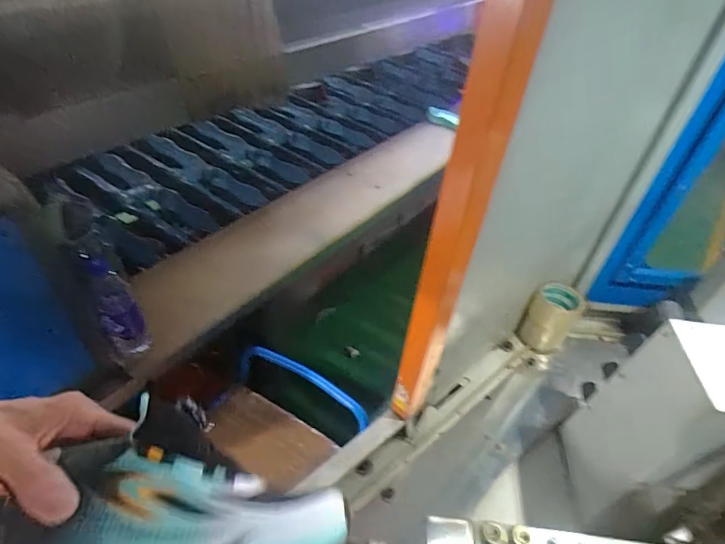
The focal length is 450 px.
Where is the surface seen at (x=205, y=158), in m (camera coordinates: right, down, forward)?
(-0.575, -0.416, 1.676)

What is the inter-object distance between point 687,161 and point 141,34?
1.047 m

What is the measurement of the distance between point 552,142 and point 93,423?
2.354 feet

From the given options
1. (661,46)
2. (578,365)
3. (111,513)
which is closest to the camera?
(111,513)

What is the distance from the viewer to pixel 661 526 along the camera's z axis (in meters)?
0.513

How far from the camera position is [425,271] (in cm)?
53.4

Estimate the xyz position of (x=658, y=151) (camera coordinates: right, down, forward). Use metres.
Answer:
(0.484, -0.196, 0.723)

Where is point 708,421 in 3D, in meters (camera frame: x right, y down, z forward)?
(0.373, 0.162, 0.464)

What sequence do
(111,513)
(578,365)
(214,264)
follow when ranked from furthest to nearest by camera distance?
(214,264) → (578,365) → (111,513)

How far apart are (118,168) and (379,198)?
0.922m

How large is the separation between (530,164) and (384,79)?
1.934 meters

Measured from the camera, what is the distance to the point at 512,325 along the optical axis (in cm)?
91.7

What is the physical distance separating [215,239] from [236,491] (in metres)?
0.997

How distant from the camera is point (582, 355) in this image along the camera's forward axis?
100.1cm

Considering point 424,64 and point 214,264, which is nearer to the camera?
point 214,264

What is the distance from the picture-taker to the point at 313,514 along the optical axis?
0.279 meters

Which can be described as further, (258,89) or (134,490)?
(258,89)

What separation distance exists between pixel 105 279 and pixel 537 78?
2.491 ft

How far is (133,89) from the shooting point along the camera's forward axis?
101.2 cm

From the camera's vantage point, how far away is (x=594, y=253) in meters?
0.867

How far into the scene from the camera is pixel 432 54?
7.725 ft

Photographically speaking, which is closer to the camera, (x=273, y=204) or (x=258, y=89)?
(x=258, y=89)

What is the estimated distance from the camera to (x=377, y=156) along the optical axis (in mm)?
1542
